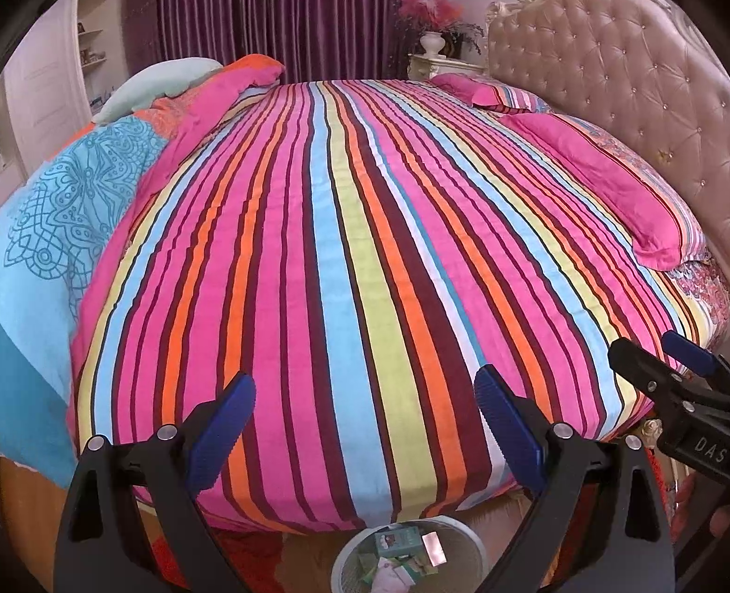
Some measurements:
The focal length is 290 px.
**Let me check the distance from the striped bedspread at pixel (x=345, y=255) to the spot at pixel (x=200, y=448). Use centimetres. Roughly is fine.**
27 cm

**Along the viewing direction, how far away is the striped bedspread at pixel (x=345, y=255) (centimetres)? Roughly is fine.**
32 cm

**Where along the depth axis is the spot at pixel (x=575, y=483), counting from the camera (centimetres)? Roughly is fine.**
4 cm

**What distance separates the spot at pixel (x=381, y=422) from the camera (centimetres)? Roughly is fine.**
21 cm

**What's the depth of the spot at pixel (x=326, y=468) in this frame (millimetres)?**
191 mm

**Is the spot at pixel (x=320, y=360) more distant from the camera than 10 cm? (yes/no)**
yes

